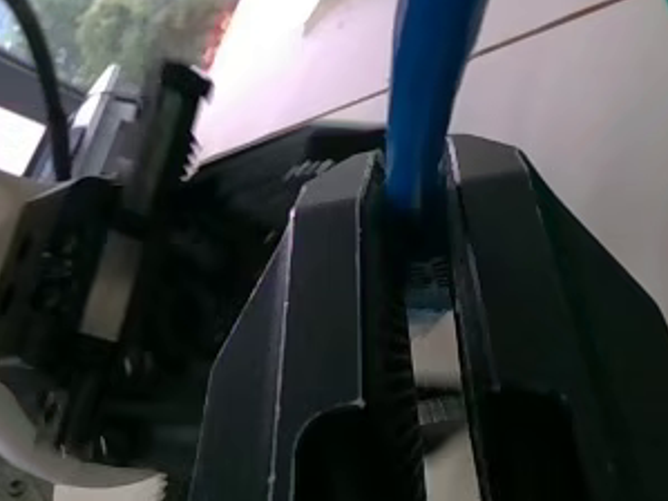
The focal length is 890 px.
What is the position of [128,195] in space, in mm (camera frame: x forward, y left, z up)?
(180, 42, 11)

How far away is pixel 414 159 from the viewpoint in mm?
77

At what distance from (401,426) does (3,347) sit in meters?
0.121

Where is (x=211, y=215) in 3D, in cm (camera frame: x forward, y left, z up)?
(18.6, 2.6, 0.8)

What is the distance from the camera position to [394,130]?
0.075m

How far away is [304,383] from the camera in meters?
0.068

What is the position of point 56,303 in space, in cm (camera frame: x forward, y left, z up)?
(17.2, 5.3, -1.0)

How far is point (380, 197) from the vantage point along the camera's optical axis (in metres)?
0.086

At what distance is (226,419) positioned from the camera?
69 millimetres

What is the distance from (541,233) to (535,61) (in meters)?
0.242

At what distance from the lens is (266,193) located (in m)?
0.175

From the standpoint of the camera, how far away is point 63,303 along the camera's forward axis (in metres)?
0.172

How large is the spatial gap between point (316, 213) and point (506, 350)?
2.5 cm

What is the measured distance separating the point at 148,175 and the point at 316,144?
37mm

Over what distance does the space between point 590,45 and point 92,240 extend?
0.179 meters

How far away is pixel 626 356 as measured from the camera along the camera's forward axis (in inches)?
2.64

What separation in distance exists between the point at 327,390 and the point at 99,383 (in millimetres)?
122

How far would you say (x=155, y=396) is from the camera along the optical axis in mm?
182
